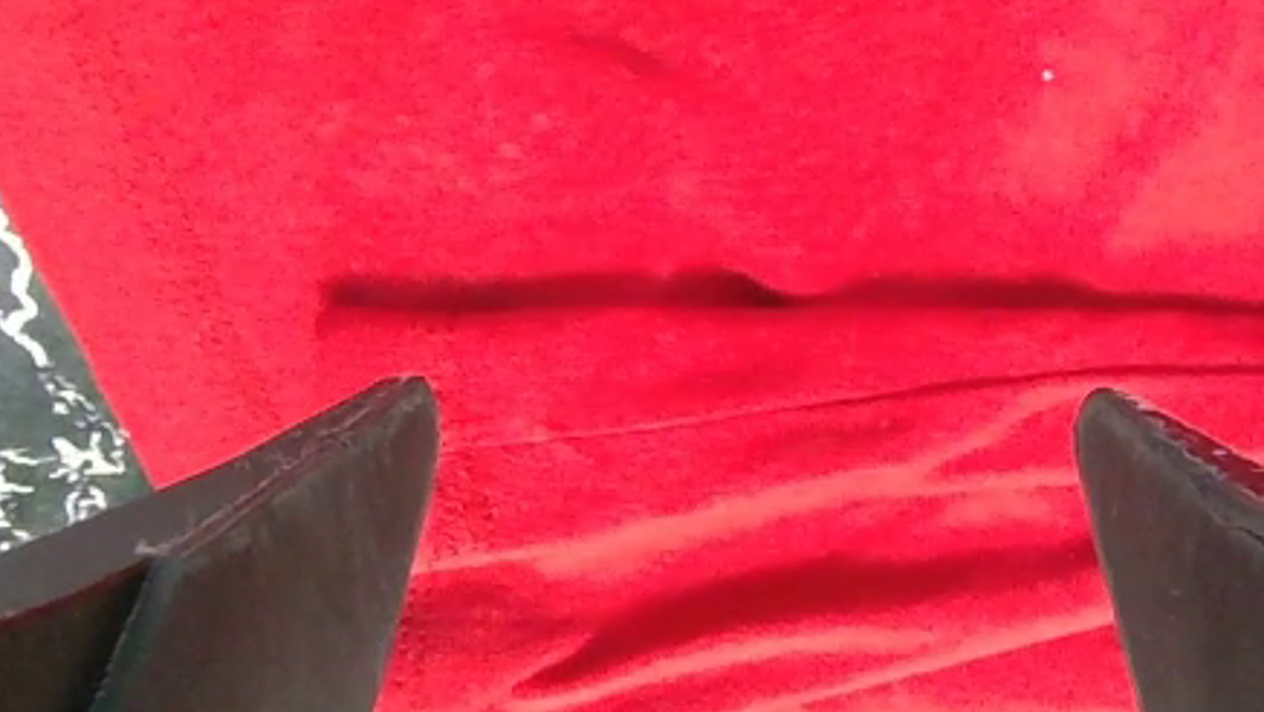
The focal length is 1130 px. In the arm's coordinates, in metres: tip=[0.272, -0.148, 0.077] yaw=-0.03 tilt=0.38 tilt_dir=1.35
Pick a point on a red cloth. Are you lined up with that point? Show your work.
Red cloth: pixel (756, 21)
Where the gripper would land: (734, 210)
Error right in the picture ≈ 0.004 m
Error up in the picture ≈ 0.035 m
Picture right, in the arm's axes = (cos(yaw), sin(yaw)) = (cos(-0.03), sin(-0.03)) = (1.000, -0.030)
Picture up, in the arm's axes = (-sin(yaw), cos(yaw)) = (0.030, 1.000)
Move = error right × picture right + error up × picture up = 0.004 × (1.000, -0.030) + 0.035 × (0.030, 1.000) = (0.005, 0.035) m
New position = tip + move = (0.272, -0.148) + (0.005, 0.035) = (0.277, -0.113) m
Distance to move = √(0.005² + 0.035²) = 0.035 m
Lined up (within 0.02 m)? 0.035 ≥ 0.02, so no
